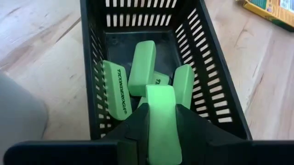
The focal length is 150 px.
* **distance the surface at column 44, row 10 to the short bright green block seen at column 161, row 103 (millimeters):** 167
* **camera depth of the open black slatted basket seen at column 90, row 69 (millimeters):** 102
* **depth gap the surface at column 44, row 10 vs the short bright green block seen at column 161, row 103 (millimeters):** 61
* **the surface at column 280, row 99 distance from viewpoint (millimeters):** 197
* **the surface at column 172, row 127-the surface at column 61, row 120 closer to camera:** surface at column 172, row 127
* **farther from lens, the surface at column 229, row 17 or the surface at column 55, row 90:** surface at column 229, row 17
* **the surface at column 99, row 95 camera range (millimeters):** 112
